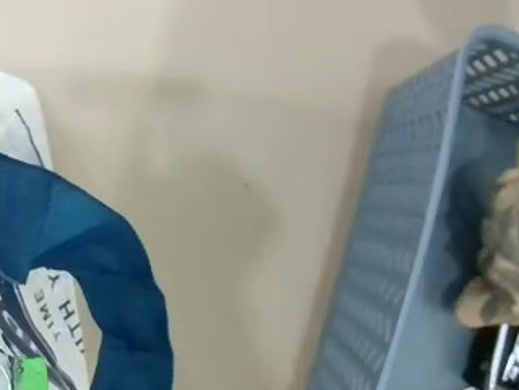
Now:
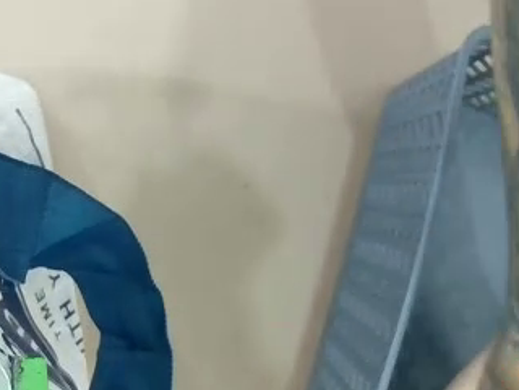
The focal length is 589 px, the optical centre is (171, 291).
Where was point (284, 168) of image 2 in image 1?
[283, 168]
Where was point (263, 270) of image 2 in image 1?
[262, 270]
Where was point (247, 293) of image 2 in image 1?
[246, 293]
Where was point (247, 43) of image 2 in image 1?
[246, 42]
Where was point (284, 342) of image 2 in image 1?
[284, 342]
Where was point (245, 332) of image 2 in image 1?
[245, 332]
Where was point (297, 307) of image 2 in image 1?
[297, 308]
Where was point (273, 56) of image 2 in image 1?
[272, 55]
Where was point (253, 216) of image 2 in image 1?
[253, 217]
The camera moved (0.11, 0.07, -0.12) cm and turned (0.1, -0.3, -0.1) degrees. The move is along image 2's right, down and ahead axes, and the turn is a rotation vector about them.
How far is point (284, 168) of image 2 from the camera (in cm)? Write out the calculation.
Match in image 1: (283, 168)
Lens distortion: small
Corrected for the turn = (283, 168) rotated by (-0.1, 0.3, 0.1) degrees = (286, 169)
Parallax in x = 286 − 284 = 2 px, too small to triangulate
Estimated depth ≈ 29.5 cm
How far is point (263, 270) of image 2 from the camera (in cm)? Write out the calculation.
Match in image 1: (262, 270)
Lens distortion: small
Corrected for the turn = (262, 270) rotated by (-0.1, 0.3, 0.1) degrees = (265, 271)
Parallax in x = 265 − 263 = 2 px, too small to triangulate
Estimated depth ≈ 30.4 cm
